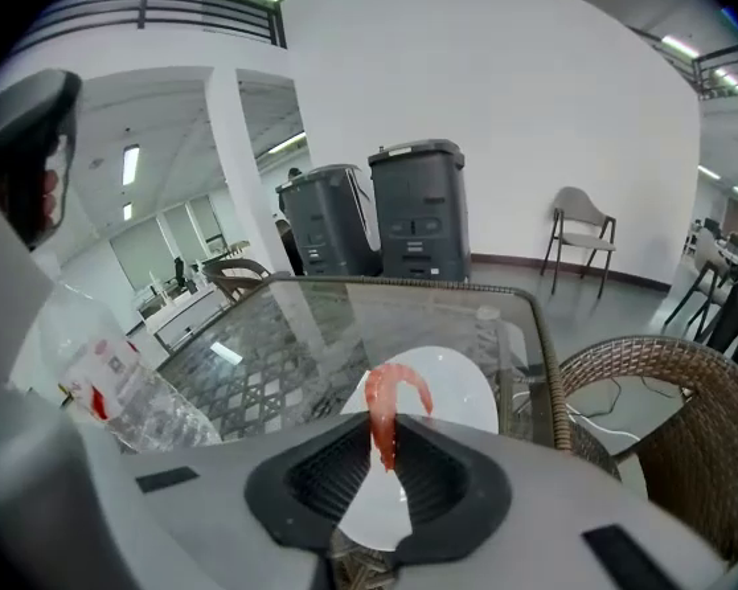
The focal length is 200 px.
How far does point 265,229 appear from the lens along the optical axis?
166.0cm

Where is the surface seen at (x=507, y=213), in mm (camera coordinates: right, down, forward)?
(1141, -710, 1415)

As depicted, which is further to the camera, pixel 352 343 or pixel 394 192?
pixel 394 192

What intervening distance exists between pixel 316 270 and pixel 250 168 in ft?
3.459

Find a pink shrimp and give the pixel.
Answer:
(386, 413)

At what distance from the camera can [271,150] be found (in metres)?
3.591

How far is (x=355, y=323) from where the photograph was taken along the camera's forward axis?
0.307 meters

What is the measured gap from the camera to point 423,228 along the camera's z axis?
45.70 inches

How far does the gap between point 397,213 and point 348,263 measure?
621 millimetres

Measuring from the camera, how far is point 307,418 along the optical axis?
0.189 metres

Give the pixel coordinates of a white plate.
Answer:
[459, 379]

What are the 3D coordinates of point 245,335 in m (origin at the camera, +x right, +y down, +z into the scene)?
(-0.234, 0.072, 0.344)

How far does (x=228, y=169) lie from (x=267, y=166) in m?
3.690

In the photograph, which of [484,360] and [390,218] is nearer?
[484,360]

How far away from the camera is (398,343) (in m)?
0.254

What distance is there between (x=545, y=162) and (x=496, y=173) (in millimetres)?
407

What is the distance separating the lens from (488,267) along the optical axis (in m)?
1.643

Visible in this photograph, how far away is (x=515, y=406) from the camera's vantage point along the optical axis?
0.145m

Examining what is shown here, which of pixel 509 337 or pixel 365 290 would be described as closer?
pixel 509 337
